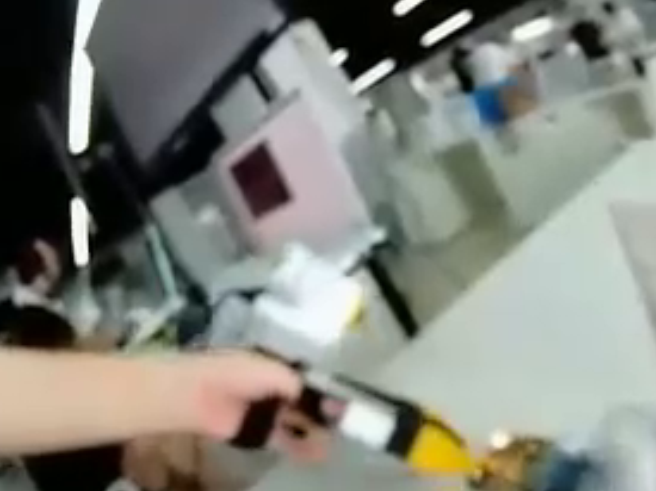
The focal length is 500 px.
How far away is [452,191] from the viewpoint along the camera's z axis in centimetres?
363.4

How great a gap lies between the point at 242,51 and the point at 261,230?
1.270ft

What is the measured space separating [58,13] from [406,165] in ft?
8.636

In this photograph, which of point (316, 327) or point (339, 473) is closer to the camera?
point (316, 327)

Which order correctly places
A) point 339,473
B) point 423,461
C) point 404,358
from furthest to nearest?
point 404,358
point 339,473
point 423,461

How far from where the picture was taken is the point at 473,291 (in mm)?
700

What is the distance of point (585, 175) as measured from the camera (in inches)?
99.04

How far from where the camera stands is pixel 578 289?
53.2 centimetres

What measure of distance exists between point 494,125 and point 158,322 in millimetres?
2323

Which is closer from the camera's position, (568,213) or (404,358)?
(404,358)

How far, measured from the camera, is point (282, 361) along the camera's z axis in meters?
0.336

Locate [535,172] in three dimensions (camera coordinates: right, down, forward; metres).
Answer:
(1.167, -0.458, 2.739)

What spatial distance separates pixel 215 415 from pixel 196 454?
137.1 centimetres

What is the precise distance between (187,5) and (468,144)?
301.8 centimetres

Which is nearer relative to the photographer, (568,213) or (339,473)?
(339,473)

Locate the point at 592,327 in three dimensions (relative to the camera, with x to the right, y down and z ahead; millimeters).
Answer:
(257, 72, 441)

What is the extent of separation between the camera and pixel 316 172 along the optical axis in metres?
0.750

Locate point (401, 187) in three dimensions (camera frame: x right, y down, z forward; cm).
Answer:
(53.3, -43.9, 371.1)

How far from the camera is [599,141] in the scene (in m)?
2.368

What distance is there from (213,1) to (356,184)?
328 millimetres

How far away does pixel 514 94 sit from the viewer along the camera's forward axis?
2823mm

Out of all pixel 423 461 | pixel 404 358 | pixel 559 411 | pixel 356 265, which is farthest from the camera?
pixel 356 265

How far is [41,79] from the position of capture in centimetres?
304.0
